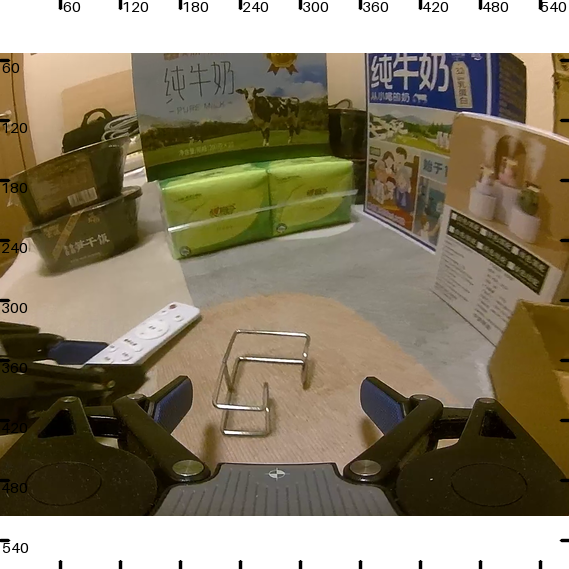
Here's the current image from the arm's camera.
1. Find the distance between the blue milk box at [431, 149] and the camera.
Around 12.5 in
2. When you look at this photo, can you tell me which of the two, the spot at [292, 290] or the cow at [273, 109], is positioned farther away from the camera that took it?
The cow at [273, 109]
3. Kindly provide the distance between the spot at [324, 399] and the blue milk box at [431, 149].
Around 12.5 in
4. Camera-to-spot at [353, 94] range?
Around 48.8 in
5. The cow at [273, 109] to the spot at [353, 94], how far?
Around 45.7 in
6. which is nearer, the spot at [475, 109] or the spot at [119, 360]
The spot at [119, 360]
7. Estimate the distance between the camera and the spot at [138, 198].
Around 16.2 in
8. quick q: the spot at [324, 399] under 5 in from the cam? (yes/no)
No
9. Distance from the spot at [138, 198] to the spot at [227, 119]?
Around 7.0 in
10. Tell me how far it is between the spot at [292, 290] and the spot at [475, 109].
Around 11.3 in
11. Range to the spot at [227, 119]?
Around 14.1 in
